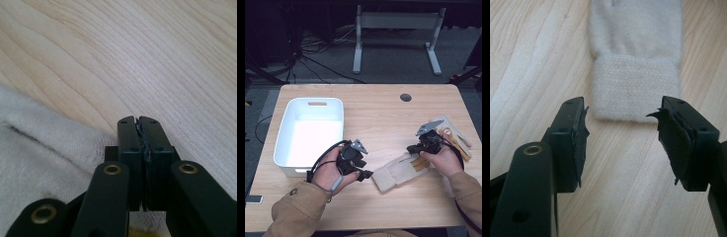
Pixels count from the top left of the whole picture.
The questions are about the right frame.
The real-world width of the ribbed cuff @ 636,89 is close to 3 inches.
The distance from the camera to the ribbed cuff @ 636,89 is 7 inches.
